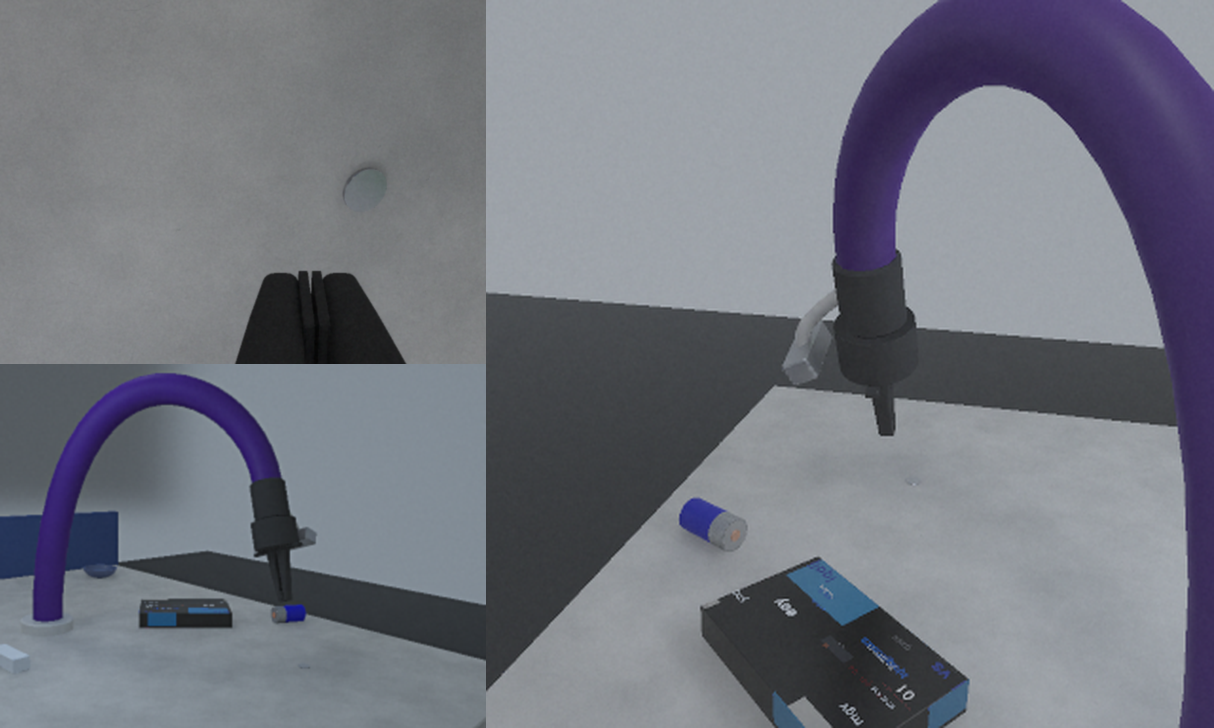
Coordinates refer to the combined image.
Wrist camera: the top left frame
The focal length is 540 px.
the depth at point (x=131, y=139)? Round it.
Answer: about 7 in
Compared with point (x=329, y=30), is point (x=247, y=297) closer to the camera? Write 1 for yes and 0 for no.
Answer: 0
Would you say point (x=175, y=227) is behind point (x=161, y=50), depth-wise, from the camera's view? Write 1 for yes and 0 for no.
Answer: 1
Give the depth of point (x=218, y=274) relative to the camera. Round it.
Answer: about 8 in
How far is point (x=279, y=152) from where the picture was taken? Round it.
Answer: about 8 in
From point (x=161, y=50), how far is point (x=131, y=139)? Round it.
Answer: about 1 in
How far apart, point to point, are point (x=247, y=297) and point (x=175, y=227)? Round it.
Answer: about 2 in
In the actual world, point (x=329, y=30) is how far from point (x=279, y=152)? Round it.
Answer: about 2 in
